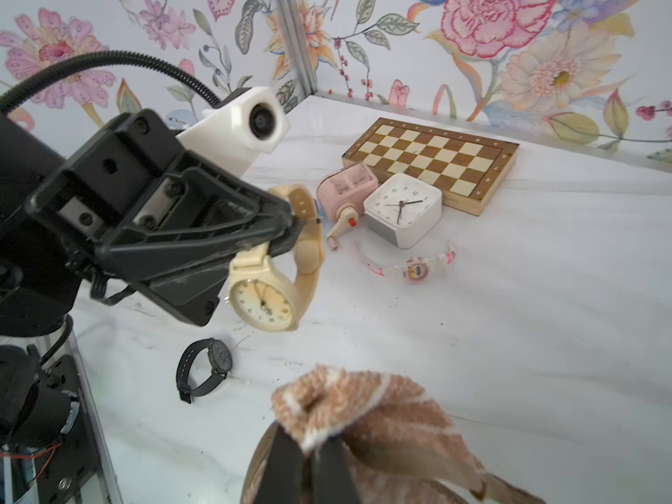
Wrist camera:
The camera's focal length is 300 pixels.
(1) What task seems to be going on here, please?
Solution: Picking up or moving a watch
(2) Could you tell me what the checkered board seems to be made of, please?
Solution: Wood
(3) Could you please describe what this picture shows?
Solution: A black robot gripper holds a cream-coloured watch above a white surface with other watches, a small square clock, a pink object and a checkered board, in front of a floral backdrop.
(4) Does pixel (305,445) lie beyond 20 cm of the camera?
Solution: no
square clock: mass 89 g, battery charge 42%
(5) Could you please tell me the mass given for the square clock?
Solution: 89 g
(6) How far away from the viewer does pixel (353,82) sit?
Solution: 73.7 cm
